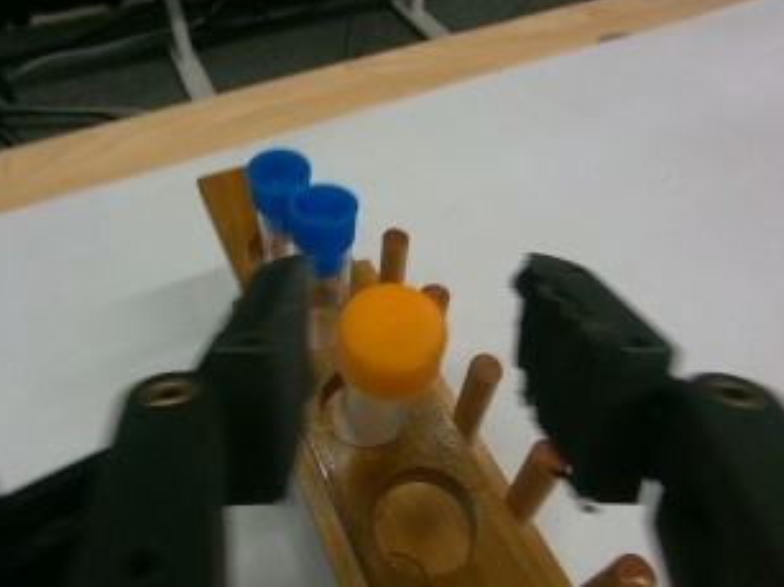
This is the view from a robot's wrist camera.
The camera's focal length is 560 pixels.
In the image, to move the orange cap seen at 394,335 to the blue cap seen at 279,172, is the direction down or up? up
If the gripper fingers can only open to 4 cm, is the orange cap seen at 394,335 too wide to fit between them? no
